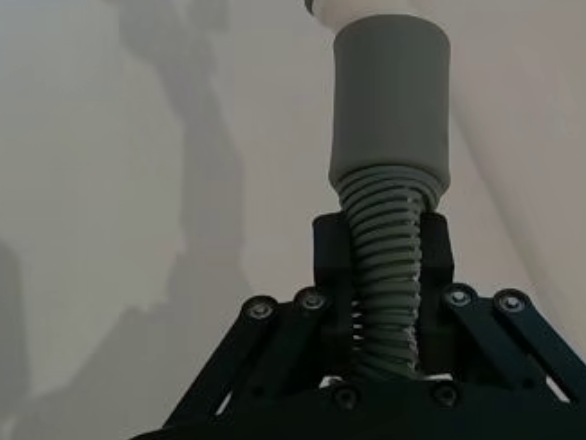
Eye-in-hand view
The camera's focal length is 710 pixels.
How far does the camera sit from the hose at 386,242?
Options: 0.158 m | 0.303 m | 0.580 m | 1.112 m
0.158 m
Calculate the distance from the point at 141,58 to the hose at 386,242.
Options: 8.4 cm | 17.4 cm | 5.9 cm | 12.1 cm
17.4 cm
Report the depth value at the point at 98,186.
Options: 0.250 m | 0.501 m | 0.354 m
0.250 m
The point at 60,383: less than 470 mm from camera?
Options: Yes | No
Yes
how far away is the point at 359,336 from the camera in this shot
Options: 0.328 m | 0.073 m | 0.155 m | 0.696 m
0.155 m
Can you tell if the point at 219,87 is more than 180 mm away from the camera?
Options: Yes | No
Yes
